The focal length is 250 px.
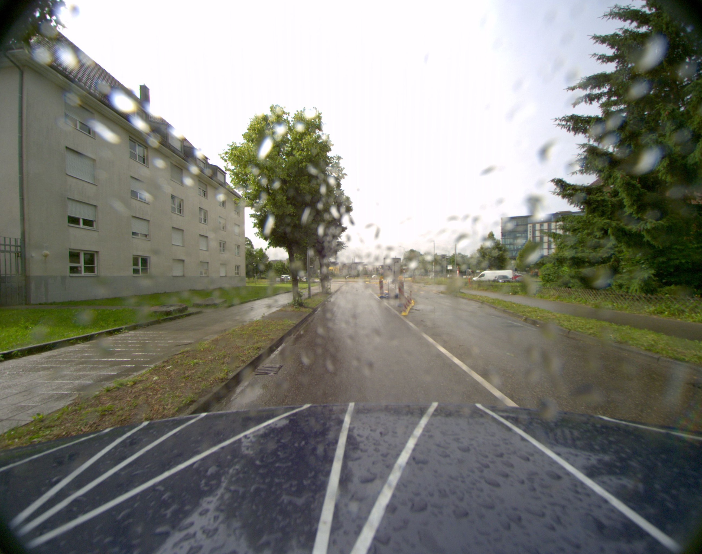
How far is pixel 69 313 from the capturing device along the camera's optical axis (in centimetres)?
945

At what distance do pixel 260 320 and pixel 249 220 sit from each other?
437 centimetres

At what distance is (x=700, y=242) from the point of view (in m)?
10.1

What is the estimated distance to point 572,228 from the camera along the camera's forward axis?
1481 cm

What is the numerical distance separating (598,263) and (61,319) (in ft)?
75.1

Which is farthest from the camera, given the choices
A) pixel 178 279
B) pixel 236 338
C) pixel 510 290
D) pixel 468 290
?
pixel 468 290

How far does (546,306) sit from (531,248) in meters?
75.5

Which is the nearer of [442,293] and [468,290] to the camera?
[442,293]

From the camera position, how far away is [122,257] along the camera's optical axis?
1608 cm

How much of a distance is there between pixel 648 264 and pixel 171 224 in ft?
98.2

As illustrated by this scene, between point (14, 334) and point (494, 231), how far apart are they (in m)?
89.7

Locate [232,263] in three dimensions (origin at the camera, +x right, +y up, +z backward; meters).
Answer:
(-15.01, 2.09, -30.90)

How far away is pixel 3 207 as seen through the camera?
1147cm

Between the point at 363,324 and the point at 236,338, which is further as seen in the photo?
the point at 363,324

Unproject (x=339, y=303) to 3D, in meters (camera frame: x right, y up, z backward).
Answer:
(-0.82, -1.48, -15.75)

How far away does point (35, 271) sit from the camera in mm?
11660

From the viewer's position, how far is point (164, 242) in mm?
19785

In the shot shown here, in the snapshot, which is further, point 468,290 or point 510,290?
point 468,290

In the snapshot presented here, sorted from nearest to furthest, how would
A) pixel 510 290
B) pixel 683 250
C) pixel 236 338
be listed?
pixel 236 338 < pixel 683 250 < pixel 510 290

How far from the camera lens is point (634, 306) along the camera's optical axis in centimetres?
1000

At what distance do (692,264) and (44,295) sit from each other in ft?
94.6

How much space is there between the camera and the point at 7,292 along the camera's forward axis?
37.8 feet

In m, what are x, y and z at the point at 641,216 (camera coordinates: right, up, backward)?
(12.98, 2.82, -11.08)
